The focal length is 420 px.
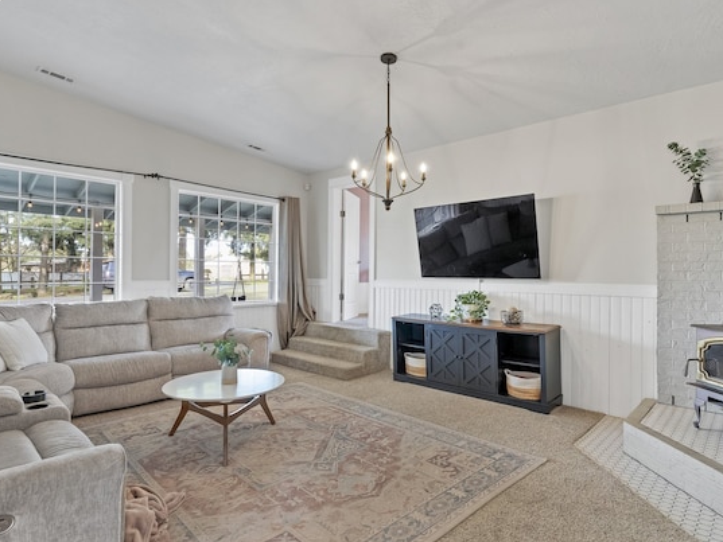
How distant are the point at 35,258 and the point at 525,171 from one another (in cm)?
501

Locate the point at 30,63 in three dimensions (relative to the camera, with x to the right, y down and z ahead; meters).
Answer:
(-2.94, -1.85, 3.84)

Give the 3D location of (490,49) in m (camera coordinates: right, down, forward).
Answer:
(0.91, -1.57, 2.97)

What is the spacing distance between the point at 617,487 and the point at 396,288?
3.25m

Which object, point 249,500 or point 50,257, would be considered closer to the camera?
point 249,500

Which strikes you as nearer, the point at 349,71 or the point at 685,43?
the point at 685,43

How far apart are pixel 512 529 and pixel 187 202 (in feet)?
16.1

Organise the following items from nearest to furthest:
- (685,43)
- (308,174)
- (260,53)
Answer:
(685,43) < (260,53) < (308,174)

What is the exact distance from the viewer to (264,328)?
5899mm

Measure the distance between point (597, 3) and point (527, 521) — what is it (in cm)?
287

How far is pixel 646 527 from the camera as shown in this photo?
6.53 feet

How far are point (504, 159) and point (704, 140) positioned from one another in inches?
63.7

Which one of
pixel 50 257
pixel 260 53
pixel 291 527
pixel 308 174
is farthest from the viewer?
pixel 308 174

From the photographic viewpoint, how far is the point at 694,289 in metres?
3.11

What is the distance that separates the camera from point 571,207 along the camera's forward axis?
3.82 meters

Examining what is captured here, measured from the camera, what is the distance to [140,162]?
486 centimetres

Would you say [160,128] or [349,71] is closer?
[349,71]

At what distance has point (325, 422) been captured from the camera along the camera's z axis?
3.40 meters

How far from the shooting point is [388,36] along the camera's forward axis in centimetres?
294

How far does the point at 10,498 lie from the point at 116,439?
1987mm

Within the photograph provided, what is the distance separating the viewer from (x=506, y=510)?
7.05 ft

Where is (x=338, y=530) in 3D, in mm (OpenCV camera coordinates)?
(-106, 1228, 1999)

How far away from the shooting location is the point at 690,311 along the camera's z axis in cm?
313
